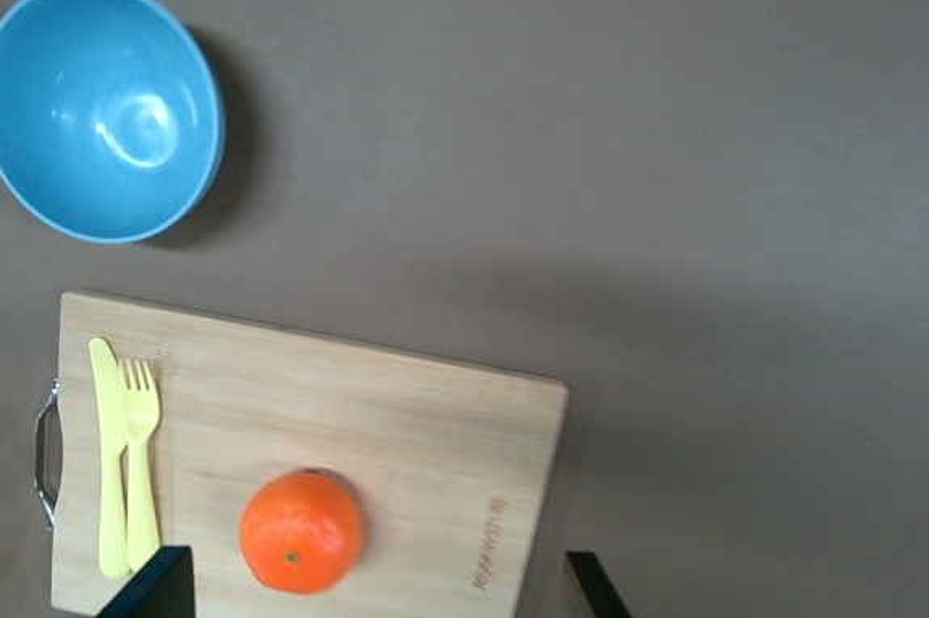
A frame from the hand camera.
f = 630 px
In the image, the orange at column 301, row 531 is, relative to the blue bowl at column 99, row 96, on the right.
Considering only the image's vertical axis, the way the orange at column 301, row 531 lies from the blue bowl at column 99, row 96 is down.
